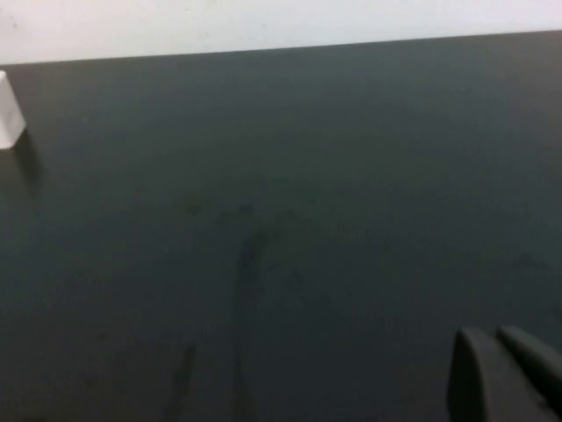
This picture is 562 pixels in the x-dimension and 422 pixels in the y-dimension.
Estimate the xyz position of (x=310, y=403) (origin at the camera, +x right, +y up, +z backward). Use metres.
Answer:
(0.015, -0.090, -0.266)

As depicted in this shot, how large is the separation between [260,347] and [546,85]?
1.394ft

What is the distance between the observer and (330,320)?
0.306m

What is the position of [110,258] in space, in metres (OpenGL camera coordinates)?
(-0.112, -0.024, -0.354)

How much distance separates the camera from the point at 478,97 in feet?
1.714

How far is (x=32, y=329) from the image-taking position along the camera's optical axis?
31.1cm

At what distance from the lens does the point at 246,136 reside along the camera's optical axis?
475 mm

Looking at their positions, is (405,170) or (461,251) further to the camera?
(405,170)

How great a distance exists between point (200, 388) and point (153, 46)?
48.0cm

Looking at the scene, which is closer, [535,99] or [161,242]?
[161,242]

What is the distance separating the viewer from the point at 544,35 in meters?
0.642

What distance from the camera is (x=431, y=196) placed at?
1.304ft

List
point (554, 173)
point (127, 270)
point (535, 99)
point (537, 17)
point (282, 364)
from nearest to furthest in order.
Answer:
1. point (282, 364)
2. point (127, 270)
3. point (554, 173)
4. point (535, 99)
5. point (537, 17)

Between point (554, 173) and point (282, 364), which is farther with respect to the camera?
point (554, 173)

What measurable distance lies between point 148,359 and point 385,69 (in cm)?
41.8

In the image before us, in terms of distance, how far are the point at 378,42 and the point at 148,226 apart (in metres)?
0.393

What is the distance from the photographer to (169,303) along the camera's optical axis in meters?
0.320

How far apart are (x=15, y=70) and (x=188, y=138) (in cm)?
25.7

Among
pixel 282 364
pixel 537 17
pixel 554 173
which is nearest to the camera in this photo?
pixel 282 364

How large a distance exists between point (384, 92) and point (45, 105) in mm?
335

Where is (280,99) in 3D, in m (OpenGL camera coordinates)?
(0.001, 0.121, -0.527)

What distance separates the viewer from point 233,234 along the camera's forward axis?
14.54 inches

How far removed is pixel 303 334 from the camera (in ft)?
0.981
